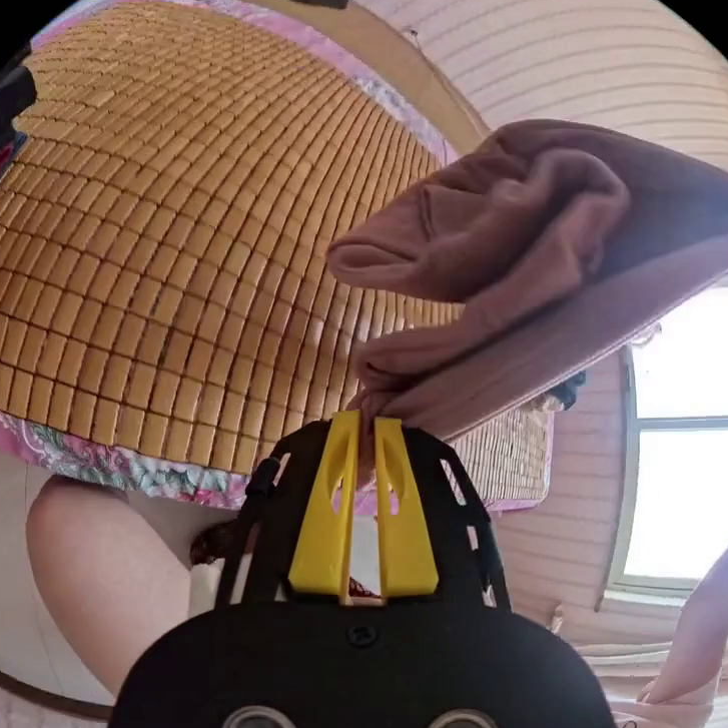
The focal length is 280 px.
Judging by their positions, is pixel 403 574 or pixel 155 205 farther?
pixel 155 205

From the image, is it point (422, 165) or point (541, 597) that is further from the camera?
point (541, 597)

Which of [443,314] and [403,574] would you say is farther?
[443,314]

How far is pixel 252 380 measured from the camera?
12.71 inches

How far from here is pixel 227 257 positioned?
1.045 ft

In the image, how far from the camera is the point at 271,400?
33.5cm

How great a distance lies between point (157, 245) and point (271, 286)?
0.15 meters

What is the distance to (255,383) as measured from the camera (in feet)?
1.06

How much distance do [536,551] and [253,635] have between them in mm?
2384

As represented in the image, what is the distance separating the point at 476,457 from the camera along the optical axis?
25.75 inches

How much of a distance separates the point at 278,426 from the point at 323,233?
0.978ft

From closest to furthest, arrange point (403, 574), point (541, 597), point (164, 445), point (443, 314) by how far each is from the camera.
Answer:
point (403, 574)
point (164, 445)
point (443, 314)
point (541, 597)

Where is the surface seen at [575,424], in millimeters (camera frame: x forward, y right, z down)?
(1670, 1531, 375)

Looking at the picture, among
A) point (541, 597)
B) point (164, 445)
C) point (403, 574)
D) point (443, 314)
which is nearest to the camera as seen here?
point (403, 574)

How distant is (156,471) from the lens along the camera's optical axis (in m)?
0.24

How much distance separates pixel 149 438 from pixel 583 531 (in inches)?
92.09

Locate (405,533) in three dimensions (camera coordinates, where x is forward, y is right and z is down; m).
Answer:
(0.066, 0.011, 0.045)

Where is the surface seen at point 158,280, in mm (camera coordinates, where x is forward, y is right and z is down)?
(262, -224, -100)

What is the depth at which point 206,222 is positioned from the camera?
30.3cm

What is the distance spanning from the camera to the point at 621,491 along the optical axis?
1.28m

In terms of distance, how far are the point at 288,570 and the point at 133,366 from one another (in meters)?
0.29

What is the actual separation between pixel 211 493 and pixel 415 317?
45.5 centimetres

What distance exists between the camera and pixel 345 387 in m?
0.41
